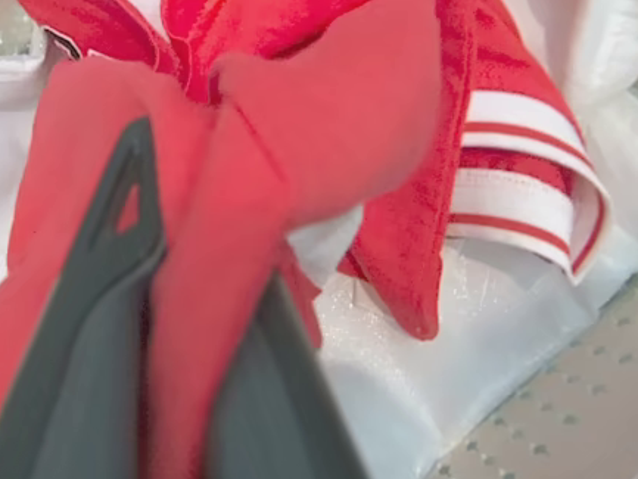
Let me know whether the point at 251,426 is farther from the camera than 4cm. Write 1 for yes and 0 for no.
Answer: 1
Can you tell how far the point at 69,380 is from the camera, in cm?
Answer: roughly 6.8cm
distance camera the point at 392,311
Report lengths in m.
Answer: roughly 0.277m
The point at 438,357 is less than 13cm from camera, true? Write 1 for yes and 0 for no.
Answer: 0
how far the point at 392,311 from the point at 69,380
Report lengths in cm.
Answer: roughly 21.4cm
